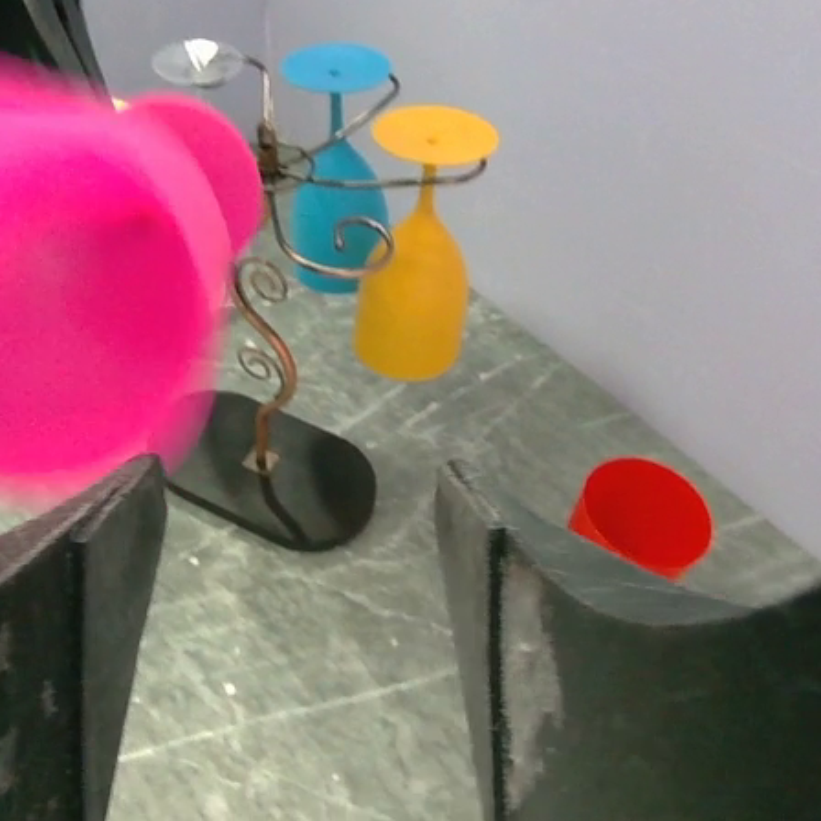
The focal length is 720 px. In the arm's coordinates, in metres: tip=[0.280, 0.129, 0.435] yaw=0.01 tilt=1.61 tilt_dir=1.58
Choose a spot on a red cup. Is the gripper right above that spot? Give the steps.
Red cup: pixel (638, 508)
Where the gripper would land: below the picture
Offset right in the picture ≈ 0.240 m
Offset up in the picture ≈ 0.186 m
Picture right, in the arm's axes = (cos(yaw), sin(yaw)) = (cos(0.01), sin(0.01)) = (1.000, 0.010)
Picture up, in the arm's axes = (-sin(yaw), cos(yaw)) = (-0.010, 1.000)
Move = offset right · picture right + offset up · picture up = 0.240 · (1.000, 0.010) + 0.186 · (-0.010, 1.000) = (0.238, 0.188) m
New position = tip + move = (0.280, 0.129) + (0.238, 0.188) = (0.518, 0.317) m
Distance to move = √(0.238² + 0.188²) = 0.303 m
Lined up (within 0.02 m)? 0.303 ≥ 0.02, so no
